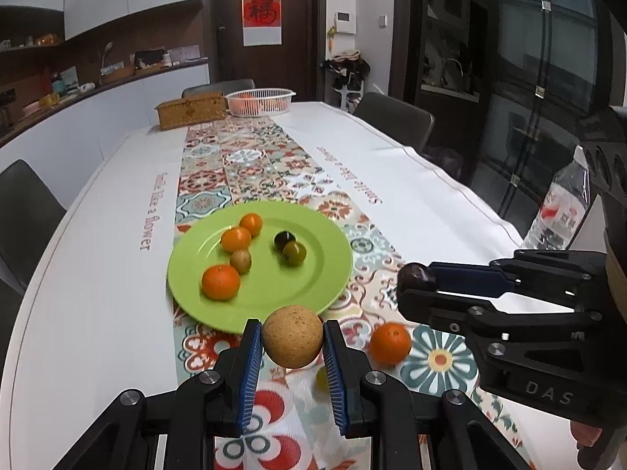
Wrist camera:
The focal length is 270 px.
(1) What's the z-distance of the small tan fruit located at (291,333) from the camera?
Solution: The camera is separated from the small tan fruit located at (291,333) by 10 centimetres.
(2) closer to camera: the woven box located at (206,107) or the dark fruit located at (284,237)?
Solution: Looking at the woven box located at (206,107) and the dark fruit located at (284,237), what sits nearer the lens is the dark fruit.
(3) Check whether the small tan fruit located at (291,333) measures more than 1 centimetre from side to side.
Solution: Yes.
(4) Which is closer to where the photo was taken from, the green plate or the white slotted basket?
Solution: Comparing the green plate and the white slotted basket, the smaller distance from the camera belongs to the green plate.
